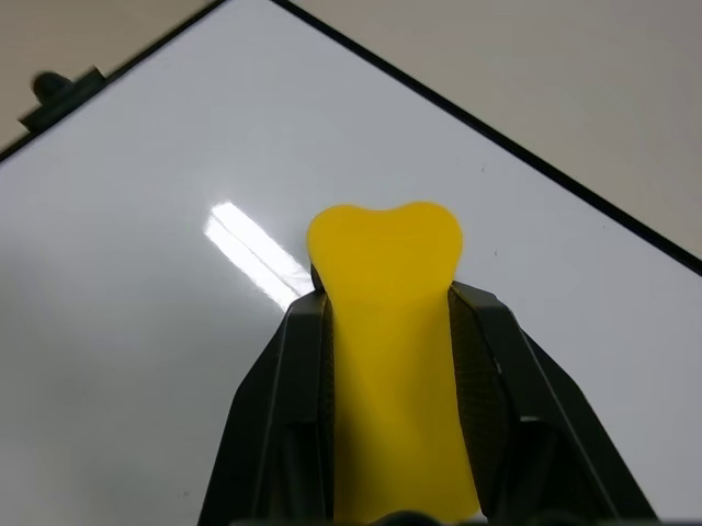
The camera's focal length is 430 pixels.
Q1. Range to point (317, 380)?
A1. approximately 65 mm

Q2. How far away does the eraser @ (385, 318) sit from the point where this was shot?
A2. approximately 92 mm

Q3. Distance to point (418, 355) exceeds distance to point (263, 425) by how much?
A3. approximately 28 mm

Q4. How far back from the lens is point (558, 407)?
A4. approximately 63 mm

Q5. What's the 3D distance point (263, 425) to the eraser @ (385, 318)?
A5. approximately 39 mm

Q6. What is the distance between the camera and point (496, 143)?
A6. approximately 140 mm

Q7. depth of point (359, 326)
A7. approximately 92 mm

